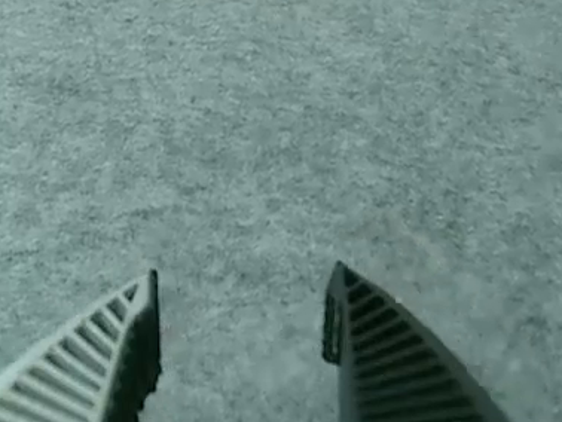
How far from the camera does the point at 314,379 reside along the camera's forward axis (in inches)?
7.69

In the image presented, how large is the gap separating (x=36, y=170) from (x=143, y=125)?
0.134 ft

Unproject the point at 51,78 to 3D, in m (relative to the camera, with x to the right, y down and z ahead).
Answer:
(-0.086, -0.050, 0.244)

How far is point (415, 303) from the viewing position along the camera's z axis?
21.5 cm

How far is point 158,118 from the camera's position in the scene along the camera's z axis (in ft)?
0.784

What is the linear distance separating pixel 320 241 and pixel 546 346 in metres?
0.074

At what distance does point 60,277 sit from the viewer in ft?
0.654

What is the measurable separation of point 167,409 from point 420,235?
0.102m

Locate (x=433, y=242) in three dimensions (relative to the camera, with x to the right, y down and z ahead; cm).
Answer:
(5.0, 1.0, 23.1)

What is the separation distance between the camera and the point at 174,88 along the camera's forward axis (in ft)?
0.819

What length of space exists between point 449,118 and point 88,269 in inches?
5.90

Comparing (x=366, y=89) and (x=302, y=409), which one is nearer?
(x=302, y=409)

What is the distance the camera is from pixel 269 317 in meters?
0.204

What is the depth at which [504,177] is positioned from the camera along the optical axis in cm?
25.4

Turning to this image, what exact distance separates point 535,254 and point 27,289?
165 mm

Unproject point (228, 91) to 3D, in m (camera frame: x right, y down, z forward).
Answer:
(-0.020, -0.046, 0.254)

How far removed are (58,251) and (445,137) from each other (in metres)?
0.147

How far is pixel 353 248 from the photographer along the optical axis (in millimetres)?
223

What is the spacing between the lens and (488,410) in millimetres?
102
